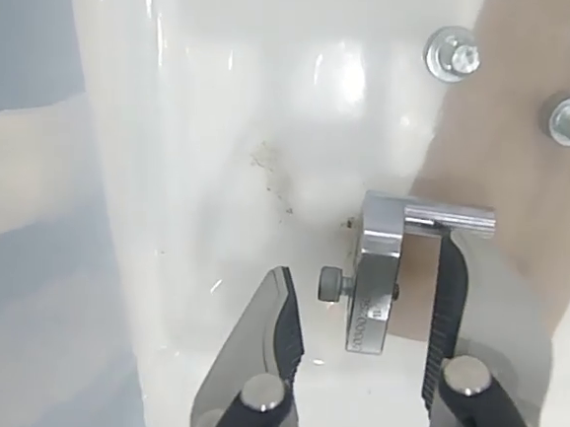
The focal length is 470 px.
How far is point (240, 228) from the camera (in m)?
0.14
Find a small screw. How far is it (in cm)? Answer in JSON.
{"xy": [454, 56], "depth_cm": 11.8}
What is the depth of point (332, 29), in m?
0.12
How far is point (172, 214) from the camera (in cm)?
13.5
